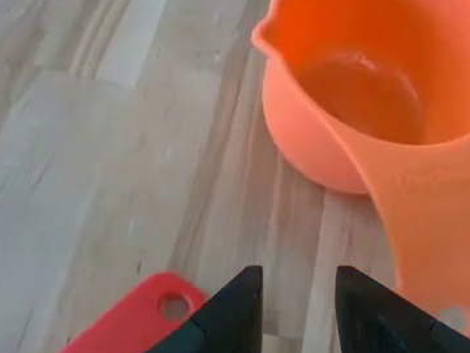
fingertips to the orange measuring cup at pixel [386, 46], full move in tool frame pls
right: 4.3 centimetres, up: 6.1 centimetres, forward: 10.3 centimetres

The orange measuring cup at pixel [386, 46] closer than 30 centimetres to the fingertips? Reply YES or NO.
YES

